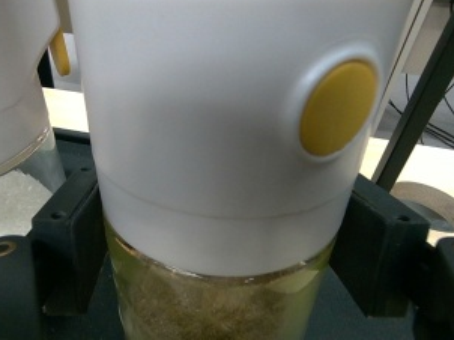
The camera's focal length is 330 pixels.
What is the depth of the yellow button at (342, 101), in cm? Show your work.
Physical span: about 1.2 cm
Opposite edges: (306, 150), (369, 66)
Span in pixels = sqrt((369 - 306)^2 + (150 - 66)^2) = 105 px
Depth = focal length * physical span / span in pixels = 330 * 1.2 / 105 = 3.8 cm
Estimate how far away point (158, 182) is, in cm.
4.7
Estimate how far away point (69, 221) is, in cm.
6.5
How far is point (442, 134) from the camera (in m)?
1.467
